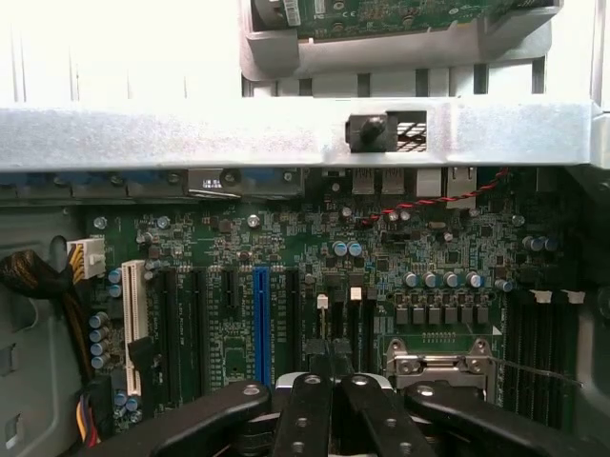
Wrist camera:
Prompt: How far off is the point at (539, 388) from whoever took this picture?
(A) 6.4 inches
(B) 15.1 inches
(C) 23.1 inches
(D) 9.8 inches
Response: D

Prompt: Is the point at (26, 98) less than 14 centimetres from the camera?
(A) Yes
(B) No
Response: B

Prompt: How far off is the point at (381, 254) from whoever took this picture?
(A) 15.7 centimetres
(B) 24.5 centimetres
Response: B

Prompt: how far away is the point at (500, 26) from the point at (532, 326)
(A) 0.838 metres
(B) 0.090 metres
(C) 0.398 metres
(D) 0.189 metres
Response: D

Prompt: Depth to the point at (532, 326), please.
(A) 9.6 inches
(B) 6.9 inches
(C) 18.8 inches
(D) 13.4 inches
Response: A

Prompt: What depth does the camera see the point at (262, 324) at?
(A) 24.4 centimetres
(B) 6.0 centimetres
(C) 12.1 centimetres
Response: A

